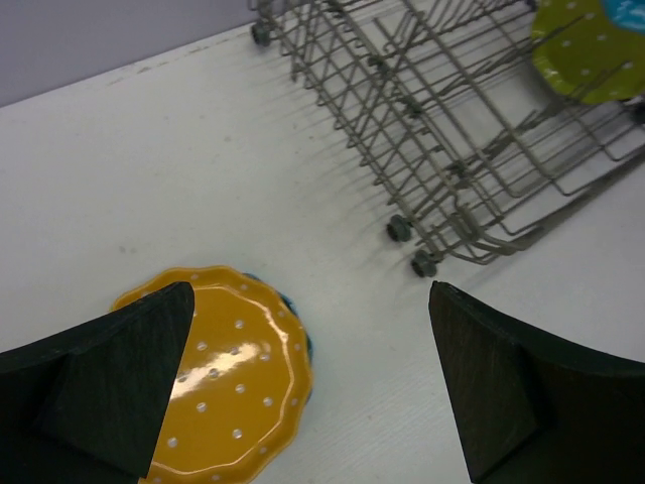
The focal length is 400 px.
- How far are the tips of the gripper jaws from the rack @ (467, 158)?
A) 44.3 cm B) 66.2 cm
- A)
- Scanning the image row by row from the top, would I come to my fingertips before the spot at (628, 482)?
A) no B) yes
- B)
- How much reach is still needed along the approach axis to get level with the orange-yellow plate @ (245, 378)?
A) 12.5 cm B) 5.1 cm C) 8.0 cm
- B)
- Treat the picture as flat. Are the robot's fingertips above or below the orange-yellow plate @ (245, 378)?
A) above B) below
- A)
